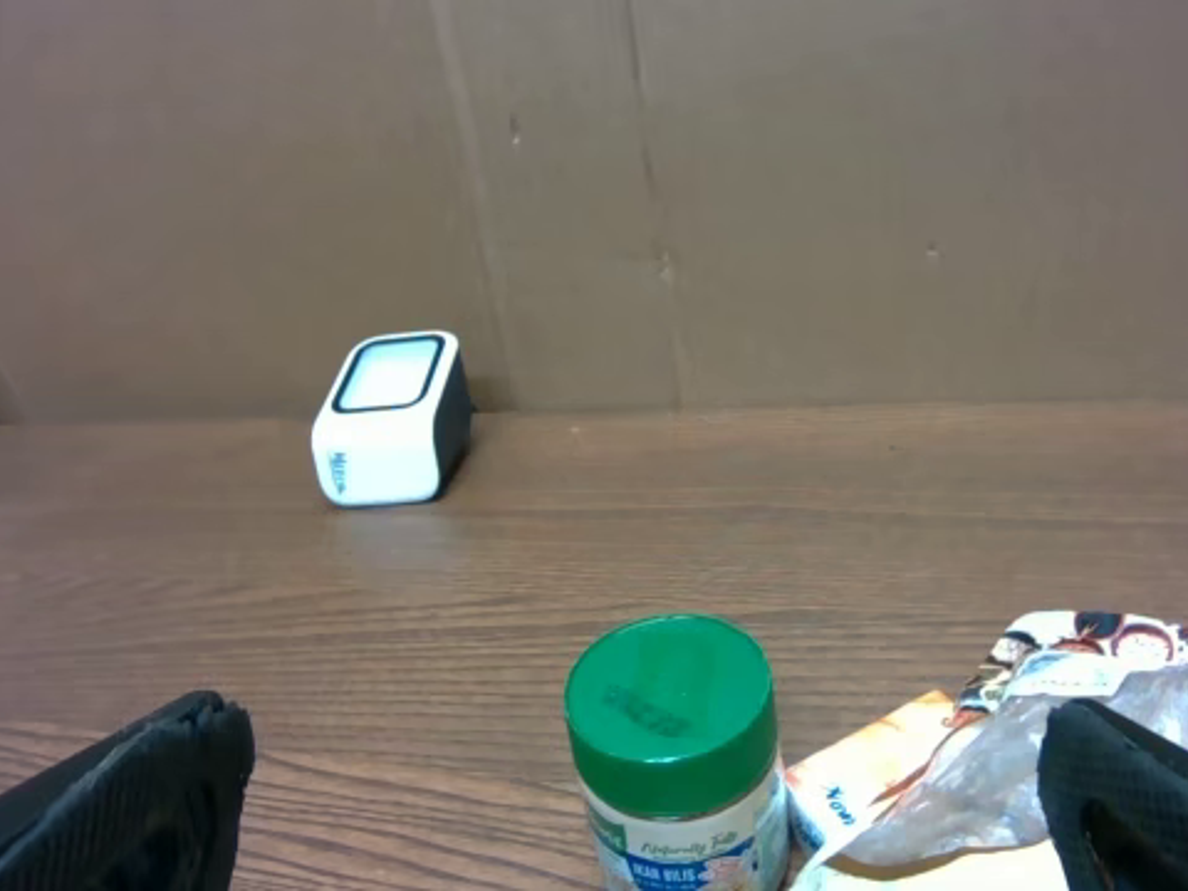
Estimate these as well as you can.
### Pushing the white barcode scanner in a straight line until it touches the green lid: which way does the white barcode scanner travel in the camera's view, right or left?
Right

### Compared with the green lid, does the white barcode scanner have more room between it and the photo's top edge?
No

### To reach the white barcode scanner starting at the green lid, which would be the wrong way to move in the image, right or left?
Right

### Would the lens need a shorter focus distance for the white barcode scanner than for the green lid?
No

